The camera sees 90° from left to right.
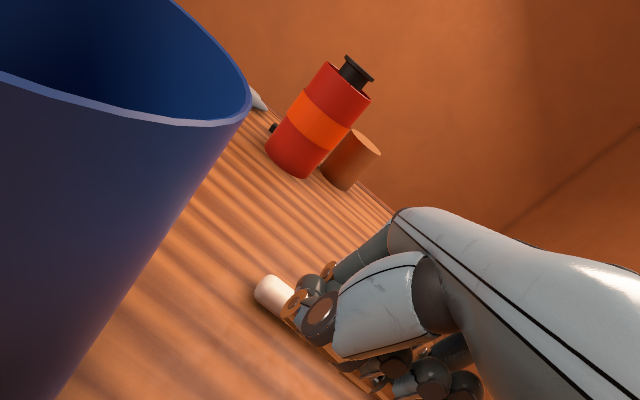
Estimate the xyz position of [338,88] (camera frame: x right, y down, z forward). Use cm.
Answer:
(3.5, -21.1, 60.5)

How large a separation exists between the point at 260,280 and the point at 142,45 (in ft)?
0.97

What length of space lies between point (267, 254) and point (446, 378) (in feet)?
1.13

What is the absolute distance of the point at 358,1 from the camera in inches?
91.61

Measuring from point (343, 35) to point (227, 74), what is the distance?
8.423ft

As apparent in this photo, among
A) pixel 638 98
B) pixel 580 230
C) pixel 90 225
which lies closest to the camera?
pixel 90 225

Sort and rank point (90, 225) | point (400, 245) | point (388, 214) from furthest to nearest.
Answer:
point (388, 214) → point (400, 245) → point (90, 225)

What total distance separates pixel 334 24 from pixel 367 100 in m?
2.10

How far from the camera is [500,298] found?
0.07 metres

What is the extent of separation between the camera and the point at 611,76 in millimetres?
2211

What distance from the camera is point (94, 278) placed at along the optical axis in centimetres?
11.0

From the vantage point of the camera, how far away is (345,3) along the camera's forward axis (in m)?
2.35

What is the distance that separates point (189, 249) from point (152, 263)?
0.05 metres

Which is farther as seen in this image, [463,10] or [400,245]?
[463,10]

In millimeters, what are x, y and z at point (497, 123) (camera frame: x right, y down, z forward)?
(1356, -585, 2446)

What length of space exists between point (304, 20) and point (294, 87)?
19.32 inches

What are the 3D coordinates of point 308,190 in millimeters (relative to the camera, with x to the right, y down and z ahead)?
(-25, -21, 696)

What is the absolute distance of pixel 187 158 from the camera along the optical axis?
0.10 meters

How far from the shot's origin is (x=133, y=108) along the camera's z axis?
0.619ft

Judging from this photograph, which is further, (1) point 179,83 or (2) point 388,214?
(2) point 388,214

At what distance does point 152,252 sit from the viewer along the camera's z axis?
143mm

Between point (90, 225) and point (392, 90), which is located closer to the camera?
point (90, 225)

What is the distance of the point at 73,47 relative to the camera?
173 mm
